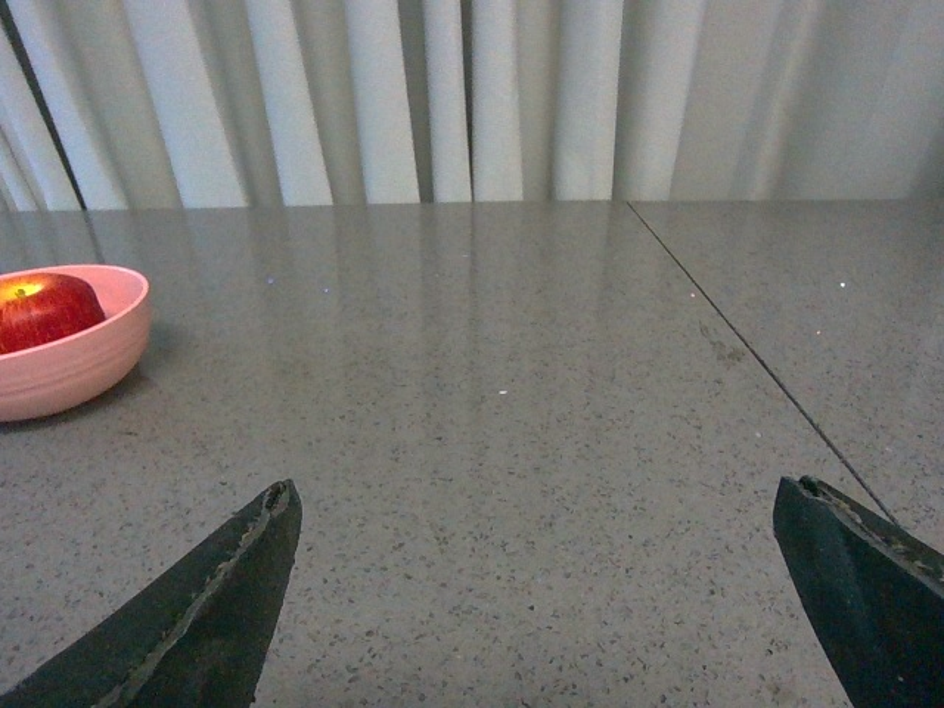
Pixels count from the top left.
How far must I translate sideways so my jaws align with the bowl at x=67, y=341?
Roughly 22.0 centimetres to the left.
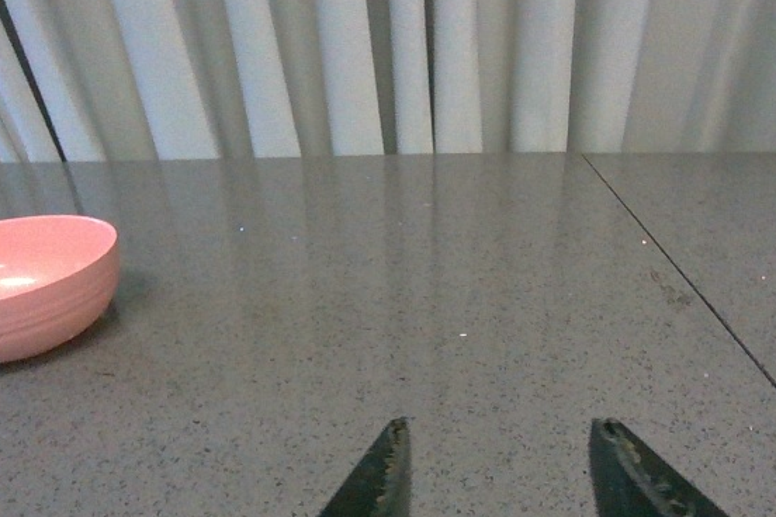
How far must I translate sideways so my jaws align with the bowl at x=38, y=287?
Roughly 22.4 centimetres to the left.
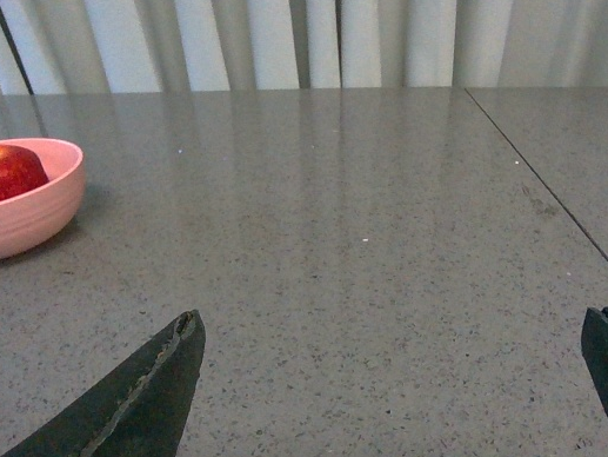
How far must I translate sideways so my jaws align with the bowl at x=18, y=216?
Roughly 22.4 centimetres to the left.
